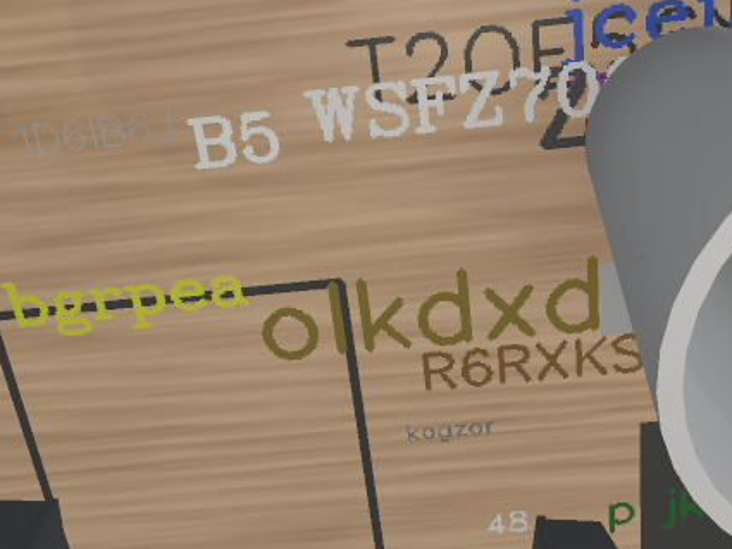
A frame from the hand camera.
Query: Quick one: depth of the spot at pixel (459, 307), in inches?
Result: Approx. 8 inches.
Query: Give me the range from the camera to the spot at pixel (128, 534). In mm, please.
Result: Approx. 229 millimeters.
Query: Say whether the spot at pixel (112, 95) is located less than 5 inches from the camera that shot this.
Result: No.
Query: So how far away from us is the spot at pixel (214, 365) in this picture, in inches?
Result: Approx. 8 inches.
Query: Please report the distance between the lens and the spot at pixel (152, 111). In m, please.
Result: Approx. 0.18 meters.
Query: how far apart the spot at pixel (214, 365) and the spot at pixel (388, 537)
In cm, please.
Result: Approx. 7 centimeters.
